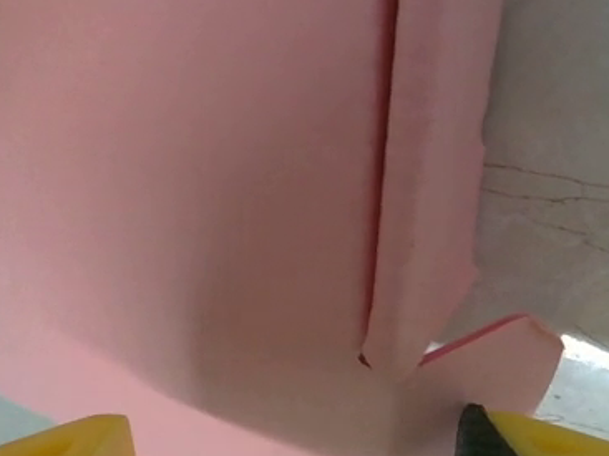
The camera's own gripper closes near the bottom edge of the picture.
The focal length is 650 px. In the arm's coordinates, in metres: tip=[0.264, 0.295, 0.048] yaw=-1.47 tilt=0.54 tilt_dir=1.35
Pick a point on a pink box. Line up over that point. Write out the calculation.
Pink box: at (133, 133)
Spot straight below the gripper: (305, 440)
Gap right in the picture ≈ -0.026 m
Gap up in the picture ≈ 0.043 m
Picture right, in the arm's axes = (cos(yaw), sin(yaw)) = (cos(-1.47), sin(-1.47)) = (0.101, -0.995)
Picture up, in the arm's axes = (-sin(yaw), cos(yaw)) = (0.995, 0.101)
Move = gap right · picture right + gap up · picture up = -0.026 · (0.101, -0.995) + 0.043 · (0.995, 0.101) = (0.040, 0.030) m
Target = tip + move = (0.264, 0.295) + (0.040, 0.030) = (0.304, 0.325) m
Length of the move = √(0.040² + 0.030²) = 0.050 m
Lined up already (within 0.02 m)? 0.050 ≥ 0.02, so no
